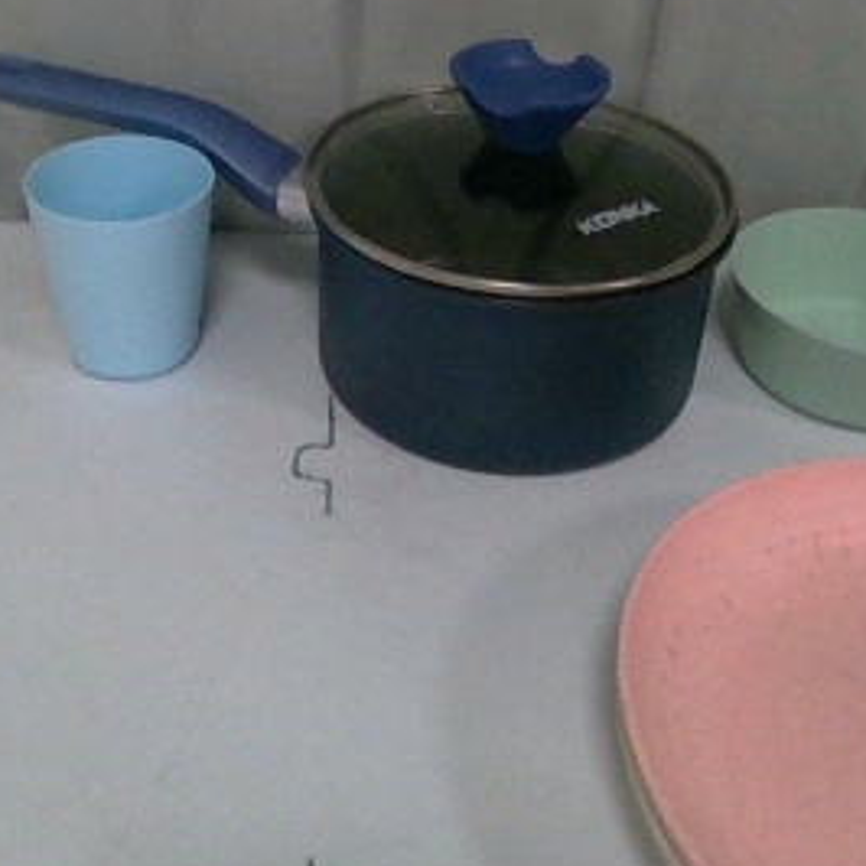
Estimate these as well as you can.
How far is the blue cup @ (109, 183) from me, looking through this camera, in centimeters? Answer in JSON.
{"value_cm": 55.7}
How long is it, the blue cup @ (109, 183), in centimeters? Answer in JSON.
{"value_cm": 10.4}
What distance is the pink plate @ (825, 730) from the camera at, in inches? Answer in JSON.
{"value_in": 15.3}
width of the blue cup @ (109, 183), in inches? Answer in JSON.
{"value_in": 2.5}
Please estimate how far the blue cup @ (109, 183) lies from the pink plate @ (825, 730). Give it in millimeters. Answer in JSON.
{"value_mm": 343}
